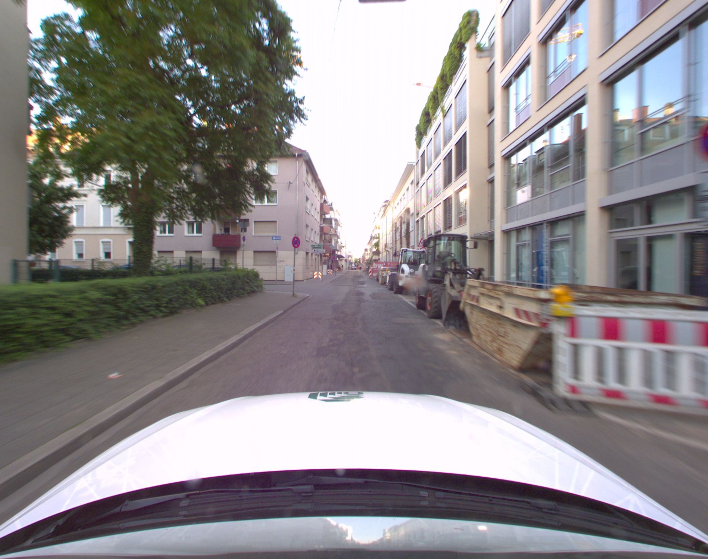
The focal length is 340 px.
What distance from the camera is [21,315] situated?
4757 millimetres

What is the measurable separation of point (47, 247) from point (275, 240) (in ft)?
49.4

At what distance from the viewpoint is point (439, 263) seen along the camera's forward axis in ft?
35.3

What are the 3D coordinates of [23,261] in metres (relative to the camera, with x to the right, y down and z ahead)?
(-11.21, -0.60, 10.64)

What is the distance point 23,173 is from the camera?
10462 mm

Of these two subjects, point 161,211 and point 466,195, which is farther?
point 466,195

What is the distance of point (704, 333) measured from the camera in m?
3.62

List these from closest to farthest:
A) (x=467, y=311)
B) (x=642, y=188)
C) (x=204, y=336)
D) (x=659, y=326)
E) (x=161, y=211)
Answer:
(x=659, y=326) < (x=204, y=336) < (x=467, y=311) < (x=642, y=188) < (x=161, y=211)

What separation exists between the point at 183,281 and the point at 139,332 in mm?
3092

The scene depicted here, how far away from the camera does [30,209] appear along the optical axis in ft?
37.6

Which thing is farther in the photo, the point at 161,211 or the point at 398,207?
the point at 398,207

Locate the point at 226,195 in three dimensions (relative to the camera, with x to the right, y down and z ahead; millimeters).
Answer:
(-5445, -3518, 13757)

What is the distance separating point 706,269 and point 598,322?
561cm

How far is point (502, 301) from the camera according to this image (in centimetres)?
546

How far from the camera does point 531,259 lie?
13.6 metres

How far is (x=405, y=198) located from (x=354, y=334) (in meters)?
41.5

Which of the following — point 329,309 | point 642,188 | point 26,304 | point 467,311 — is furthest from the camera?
point 329,309

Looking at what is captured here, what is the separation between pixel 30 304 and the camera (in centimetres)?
484

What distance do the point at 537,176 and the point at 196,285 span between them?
13.9 meters

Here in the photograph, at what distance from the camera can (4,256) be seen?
962 cm

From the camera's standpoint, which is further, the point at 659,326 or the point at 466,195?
the point at 466,195

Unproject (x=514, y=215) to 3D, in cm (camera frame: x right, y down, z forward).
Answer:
(686, -277, 1498)

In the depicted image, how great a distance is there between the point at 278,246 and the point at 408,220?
2008 centimetres
